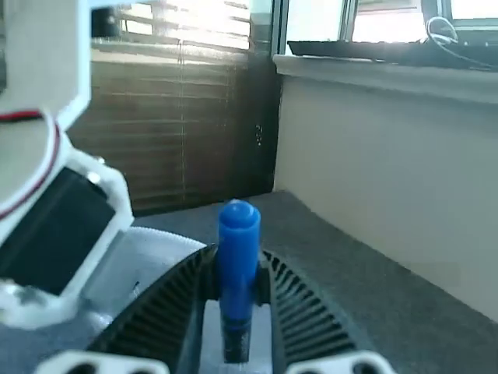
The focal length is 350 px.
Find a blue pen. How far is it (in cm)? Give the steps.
Position in the image: (239, 222)
Edges: (218, 280), (253, 282)
Apparent size = √((253 − 218)² + (282 − 280)²) = 35 px
Actual size ≈ 1.1 cm
Depth = focal length × actual size ÷ apparent size = 350 × 1.1 ÷ 35 = 11.0 cm
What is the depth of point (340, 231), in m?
0.555
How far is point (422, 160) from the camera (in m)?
0.440
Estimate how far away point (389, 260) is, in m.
0.482
